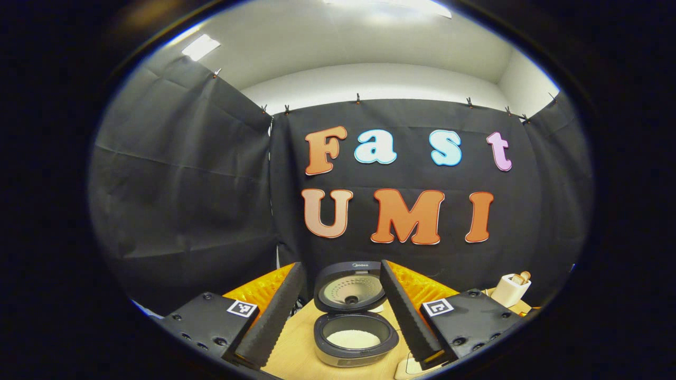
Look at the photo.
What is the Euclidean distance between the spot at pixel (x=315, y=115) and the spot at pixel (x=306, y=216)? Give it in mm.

That's roughly 760mm.

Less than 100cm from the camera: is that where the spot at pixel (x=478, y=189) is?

yep

